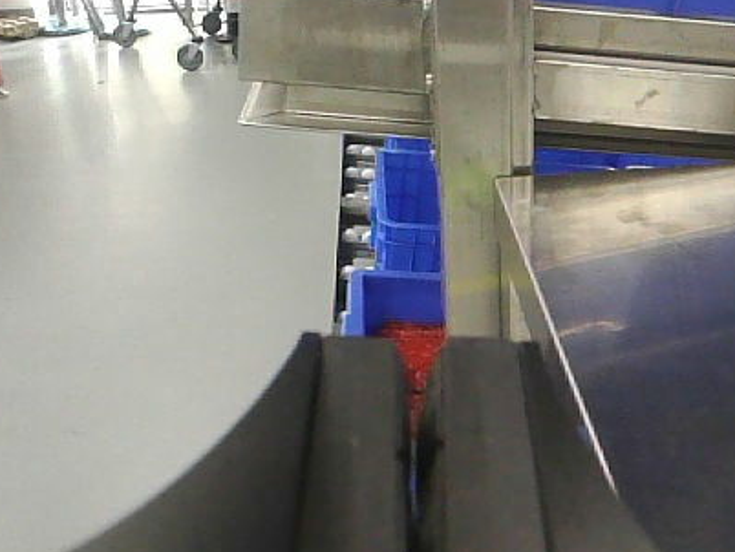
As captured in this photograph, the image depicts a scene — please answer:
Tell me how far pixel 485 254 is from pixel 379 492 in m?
0.511

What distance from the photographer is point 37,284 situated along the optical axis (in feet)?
6.719

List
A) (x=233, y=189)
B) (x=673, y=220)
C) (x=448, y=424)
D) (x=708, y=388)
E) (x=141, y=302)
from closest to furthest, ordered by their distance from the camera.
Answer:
1. (x=448, y=424)
2. (x=708, y=388)
3. (x=673, y=220)
4. (x=141, y=302)
5. (x=233, y=189)

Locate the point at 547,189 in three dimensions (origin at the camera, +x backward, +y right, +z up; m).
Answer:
(-0.542, 0.110, 0.053)

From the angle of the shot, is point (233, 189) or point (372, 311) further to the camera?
point (233, 189)

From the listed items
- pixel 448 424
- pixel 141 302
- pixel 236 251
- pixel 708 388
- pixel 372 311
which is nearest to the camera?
pixel 448 424

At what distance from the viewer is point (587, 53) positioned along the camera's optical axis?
58.5 cm

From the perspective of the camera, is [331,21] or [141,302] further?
[141,302]

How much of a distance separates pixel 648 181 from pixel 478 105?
0.113 metres

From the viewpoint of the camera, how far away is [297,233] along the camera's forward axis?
220.9 centimetres

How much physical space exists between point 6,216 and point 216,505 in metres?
2.515

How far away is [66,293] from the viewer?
6.541 feet

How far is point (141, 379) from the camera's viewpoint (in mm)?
1674

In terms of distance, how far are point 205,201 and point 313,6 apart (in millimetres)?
1909

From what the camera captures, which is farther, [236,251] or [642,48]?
[236,251]

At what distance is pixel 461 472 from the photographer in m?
0.087

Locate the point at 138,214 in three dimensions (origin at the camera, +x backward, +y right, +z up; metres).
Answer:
(-2.375, -0.599, 0.161)

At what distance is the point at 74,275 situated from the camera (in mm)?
2077

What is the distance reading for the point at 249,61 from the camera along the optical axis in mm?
583

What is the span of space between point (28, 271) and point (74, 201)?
41.7 centimetres

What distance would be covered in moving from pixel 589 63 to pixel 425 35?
11.0 cm

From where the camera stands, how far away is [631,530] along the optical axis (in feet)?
0.266

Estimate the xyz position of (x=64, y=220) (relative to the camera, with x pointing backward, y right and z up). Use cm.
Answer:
(-236.1, -78.2, 14.6)
